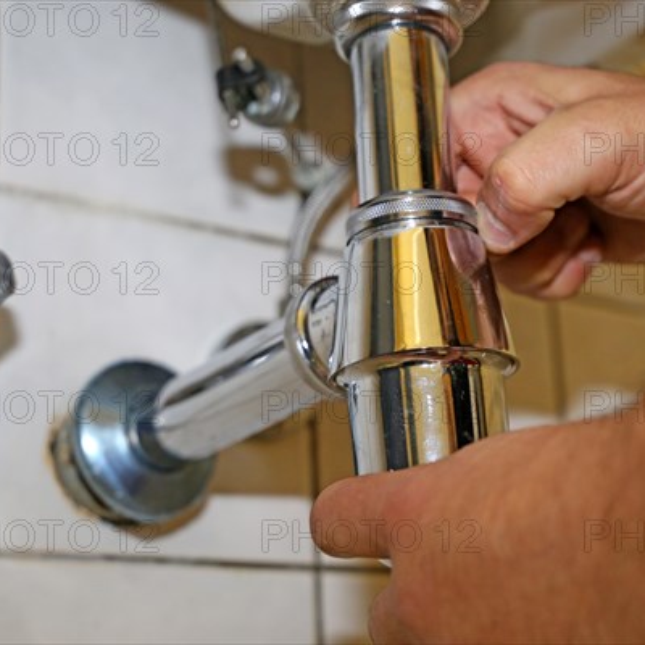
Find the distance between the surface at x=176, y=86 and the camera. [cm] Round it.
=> Roughly 94 centimetres from the viewpoint.
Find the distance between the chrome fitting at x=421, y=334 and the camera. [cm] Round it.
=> Roughly 73 centimetres from the viewpoint.
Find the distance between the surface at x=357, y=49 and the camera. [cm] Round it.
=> Roughly 81 centimetres from the viewpoint.
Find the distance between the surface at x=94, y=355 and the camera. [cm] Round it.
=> Roughly 88 centimetres from the viewpoint.
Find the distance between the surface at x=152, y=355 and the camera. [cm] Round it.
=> Roughly 90 centimetres from the viewpoint.
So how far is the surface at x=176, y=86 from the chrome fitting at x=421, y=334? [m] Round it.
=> Close to 0.28 metres.
